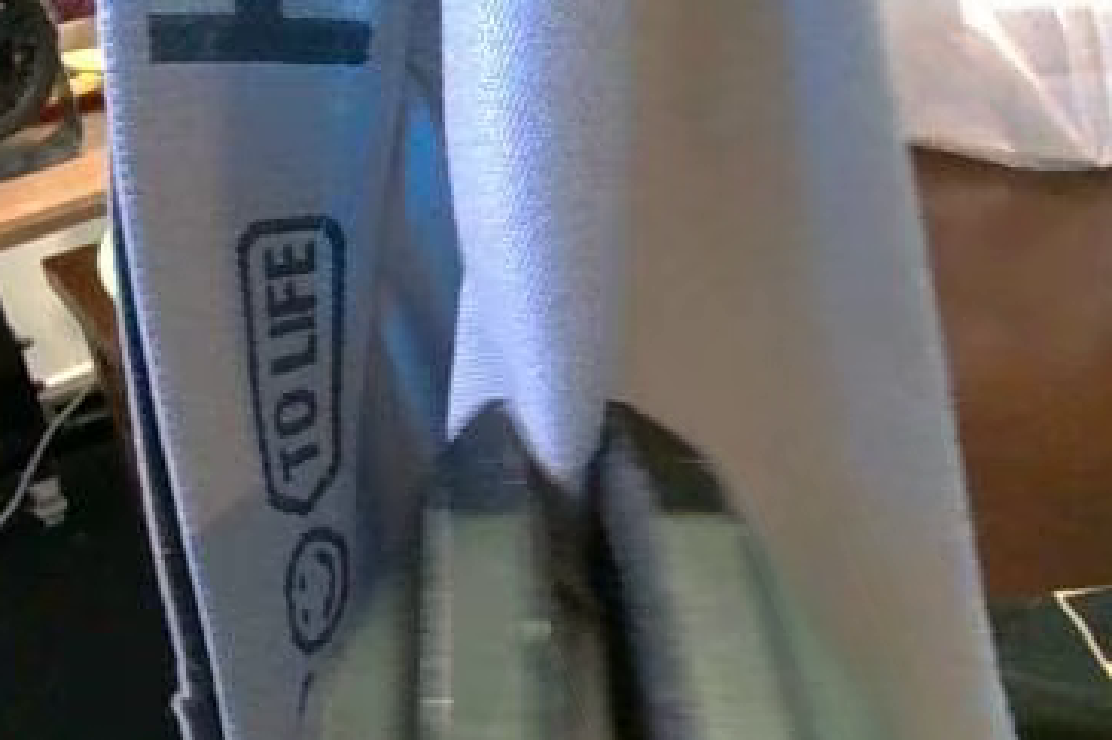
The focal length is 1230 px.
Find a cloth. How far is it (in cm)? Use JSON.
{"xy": [498, 86], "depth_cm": 9.3}
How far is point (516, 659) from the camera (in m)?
0.07
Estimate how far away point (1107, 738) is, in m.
0.29
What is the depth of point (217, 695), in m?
0.12
